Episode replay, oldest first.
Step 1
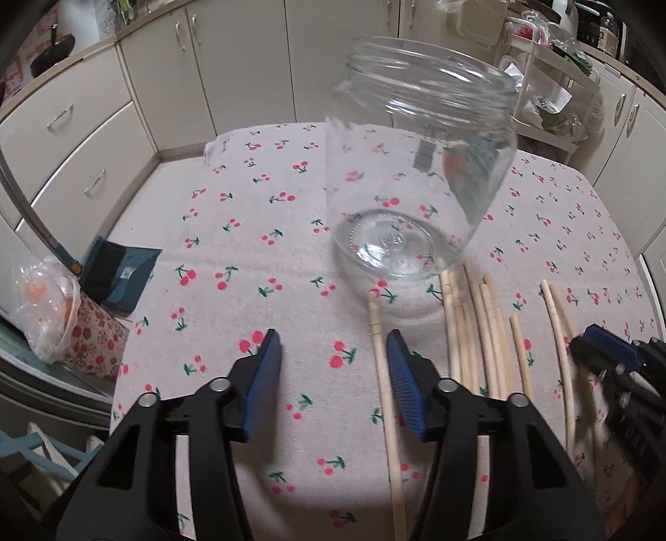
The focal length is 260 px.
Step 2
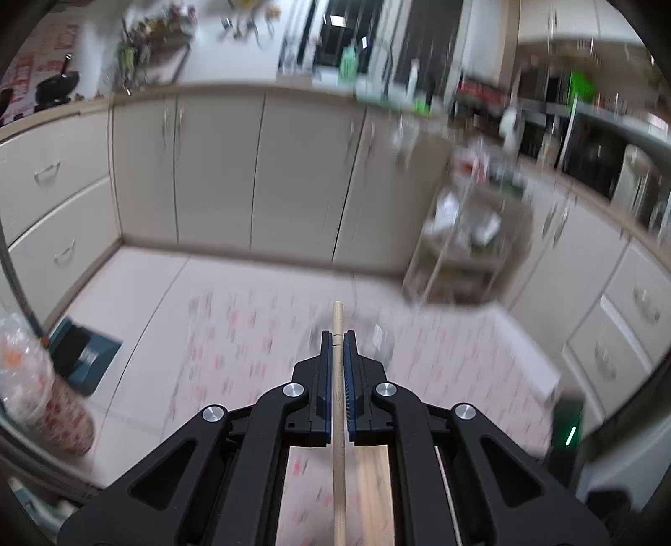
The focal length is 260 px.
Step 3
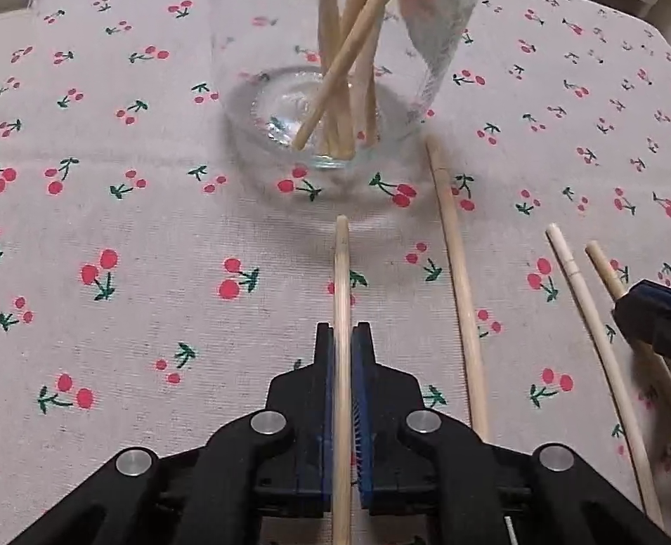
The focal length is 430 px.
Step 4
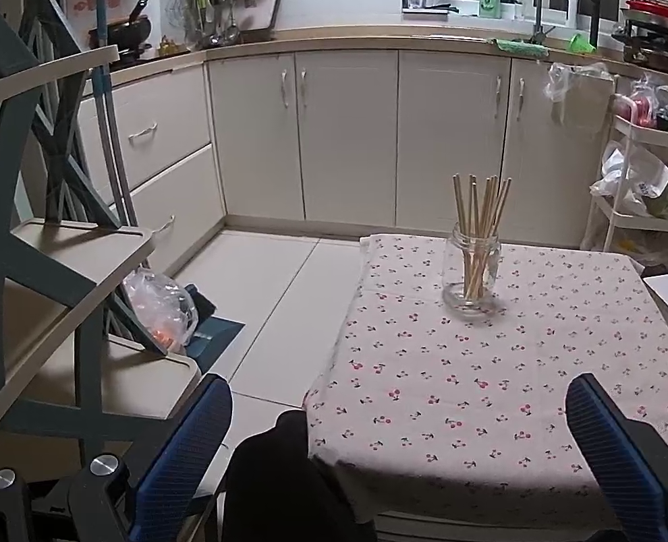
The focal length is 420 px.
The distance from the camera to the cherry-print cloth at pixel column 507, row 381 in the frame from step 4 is 488 millimeters.
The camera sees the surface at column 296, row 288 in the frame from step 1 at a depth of 132 millimeters.
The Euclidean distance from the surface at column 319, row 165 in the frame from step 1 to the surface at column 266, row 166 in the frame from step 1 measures 42 millimeters.
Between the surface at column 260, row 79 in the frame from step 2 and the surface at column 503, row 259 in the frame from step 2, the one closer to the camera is the surface at column 503, row 259 in the frame from step 2.
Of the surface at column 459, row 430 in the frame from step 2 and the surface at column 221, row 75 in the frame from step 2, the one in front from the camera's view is the surface at column 459, row 430 in the frame from step 2.
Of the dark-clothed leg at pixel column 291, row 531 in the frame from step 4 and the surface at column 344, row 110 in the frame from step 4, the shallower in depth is the dark-clothed leg at pixel column 291, row 531 in the frame from step 4.
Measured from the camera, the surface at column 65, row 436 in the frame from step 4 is 254 millimeters away.
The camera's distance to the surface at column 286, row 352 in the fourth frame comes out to 1197 millimeters.
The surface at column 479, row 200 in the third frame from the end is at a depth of 798 millimeters.
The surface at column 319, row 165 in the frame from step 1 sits 188 millimeters from the camera.
